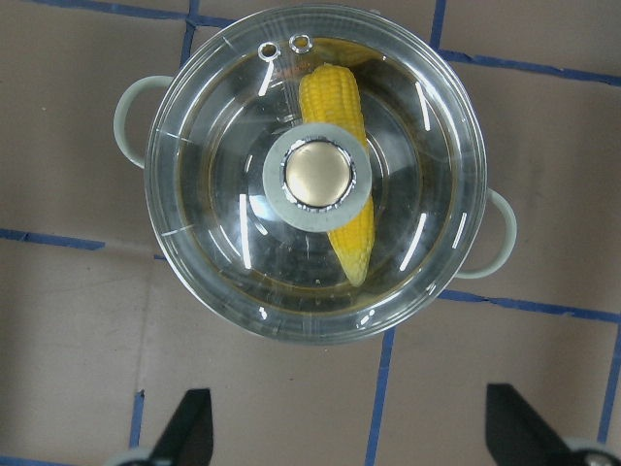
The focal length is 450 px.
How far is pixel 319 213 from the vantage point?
0.854 ft

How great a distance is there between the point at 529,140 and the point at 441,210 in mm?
173

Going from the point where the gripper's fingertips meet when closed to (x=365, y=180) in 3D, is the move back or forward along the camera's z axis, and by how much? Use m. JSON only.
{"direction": "forward", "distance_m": 0.117}

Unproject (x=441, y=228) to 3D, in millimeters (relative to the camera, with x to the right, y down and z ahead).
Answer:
(92, -1, 332)

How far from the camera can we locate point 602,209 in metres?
0.446

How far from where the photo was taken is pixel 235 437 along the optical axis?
1.511ft

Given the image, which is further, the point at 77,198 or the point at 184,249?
the point at 77,198

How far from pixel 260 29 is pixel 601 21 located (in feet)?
1.141

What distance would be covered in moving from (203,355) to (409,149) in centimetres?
28.7

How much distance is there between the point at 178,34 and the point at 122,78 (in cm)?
6.9

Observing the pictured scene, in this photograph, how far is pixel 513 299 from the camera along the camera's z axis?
17.79 inches

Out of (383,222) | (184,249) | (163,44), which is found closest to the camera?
(184,249)

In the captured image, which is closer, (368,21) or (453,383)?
(368,21)

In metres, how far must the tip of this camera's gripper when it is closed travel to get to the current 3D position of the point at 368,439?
0.341

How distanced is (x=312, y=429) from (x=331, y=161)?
31.9 cm

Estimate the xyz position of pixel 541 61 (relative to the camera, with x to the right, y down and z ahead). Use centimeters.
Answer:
(22.1, -16.5, 43.8)

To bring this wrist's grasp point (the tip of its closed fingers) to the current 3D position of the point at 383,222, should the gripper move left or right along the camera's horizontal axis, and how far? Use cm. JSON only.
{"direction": "right", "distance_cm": 4.8}

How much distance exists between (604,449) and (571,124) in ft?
1.103

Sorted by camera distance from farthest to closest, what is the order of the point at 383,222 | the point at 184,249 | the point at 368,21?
the point at 383,222
the point at 184,249
the point at 368,21

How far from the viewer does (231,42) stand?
311 mm

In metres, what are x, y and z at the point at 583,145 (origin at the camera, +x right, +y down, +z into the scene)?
(0.265, -0.084, 0.443)

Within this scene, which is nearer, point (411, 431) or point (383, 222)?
point (383, 222)

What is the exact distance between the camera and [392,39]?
0.308m

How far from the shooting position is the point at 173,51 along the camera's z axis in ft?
1.437

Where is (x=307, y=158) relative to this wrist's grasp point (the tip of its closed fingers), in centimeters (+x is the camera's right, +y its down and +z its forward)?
(-1.6, -10.0, 9.4)

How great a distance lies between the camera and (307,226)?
0.884 ft

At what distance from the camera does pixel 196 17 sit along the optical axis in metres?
0.436
